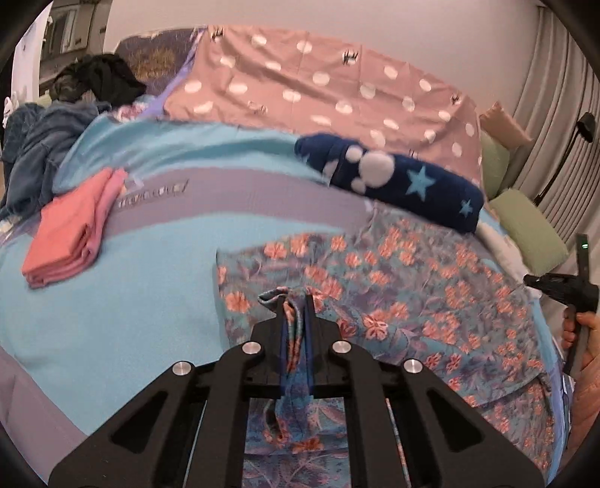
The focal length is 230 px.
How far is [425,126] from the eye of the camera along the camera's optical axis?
31.56 inches

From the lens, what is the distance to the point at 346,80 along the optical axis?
762 millimetres

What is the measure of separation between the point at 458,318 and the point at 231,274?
240mm

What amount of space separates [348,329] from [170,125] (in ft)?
2.05

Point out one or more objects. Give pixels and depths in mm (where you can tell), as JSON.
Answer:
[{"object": "floral garment", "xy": [411, 285], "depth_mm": 221}, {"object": "light blue bedspread", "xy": [132, 301], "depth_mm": 169}, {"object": "folded pink garment", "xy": [70, 232]}]

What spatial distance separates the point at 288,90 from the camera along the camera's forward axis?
0.72 metres

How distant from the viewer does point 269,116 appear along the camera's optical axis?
23.54 inches

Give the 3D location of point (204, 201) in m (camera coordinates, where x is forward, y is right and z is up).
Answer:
(0.273, -0.118, 0.056)

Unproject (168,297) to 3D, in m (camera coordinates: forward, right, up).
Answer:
(0.170, -0.109, -0.045)

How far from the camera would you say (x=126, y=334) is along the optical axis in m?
0.14

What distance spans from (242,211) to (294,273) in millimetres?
109

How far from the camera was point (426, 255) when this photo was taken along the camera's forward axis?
26.4cm

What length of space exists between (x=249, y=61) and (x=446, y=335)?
1.03 metres

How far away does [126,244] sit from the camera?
0.24m

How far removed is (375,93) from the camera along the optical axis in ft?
2.57

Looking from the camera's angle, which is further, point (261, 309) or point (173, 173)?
point (173, 173)

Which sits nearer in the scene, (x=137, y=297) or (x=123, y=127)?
(x=137, y=297)

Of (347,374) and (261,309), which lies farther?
(261,309)
